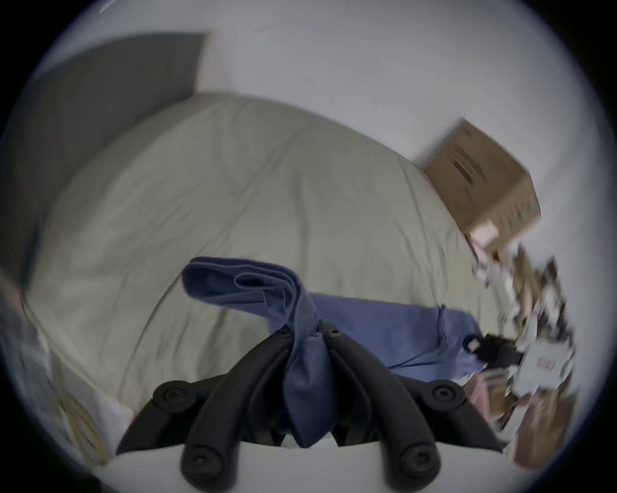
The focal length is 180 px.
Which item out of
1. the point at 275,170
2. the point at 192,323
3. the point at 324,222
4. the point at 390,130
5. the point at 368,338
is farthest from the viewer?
the point at 390,130

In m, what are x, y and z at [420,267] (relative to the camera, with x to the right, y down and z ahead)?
(0.285, 0.051, 0.409)

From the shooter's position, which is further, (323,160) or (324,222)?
(323,160)

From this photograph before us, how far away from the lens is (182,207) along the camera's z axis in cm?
27.8

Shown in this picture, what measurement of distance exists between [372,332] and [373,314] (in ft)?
0.11

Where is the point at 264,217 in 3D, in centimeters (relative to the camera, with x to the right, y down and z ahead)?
(-8.1, -5.6, 33.1)

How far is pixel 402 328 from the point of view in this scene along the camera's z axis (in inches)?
11.37

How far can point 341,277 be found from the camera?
0.32 meters

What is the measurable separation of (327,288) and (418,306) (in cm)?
21.4

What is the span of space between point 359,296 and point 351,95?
3.219 feet

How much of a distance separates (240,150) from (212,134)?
0.14 meters

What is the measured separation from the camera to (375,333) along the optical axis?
270 mm

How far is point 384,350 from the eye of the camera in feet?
0.85

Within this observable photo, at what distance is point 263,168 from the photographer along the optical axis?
410 mm

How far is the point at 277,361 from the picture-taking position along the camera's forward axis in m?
0.07

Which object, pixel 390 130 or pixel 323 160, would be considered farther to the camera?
pixel 390 130

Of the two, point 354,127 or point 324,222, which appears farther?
point 354,127

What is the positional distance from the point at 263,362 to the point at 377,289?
0.30 meters

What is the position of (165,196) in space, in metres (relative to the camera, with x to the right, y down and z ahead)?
(-0.278, -0.100, 0.277)

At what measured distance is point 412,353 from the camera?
0.27 metres

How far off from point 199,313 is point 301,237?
21.3cm

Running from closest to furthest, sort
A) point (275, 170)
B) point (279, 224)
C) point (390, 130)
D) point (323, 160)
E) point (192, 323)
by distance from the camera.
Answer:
1. point (192, 323)
2. point (279, 224)
3. point (275, 170)
4. point (323, 160)
5. point (390, 130)

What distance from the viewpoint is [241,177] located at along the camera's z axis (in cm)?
36.7
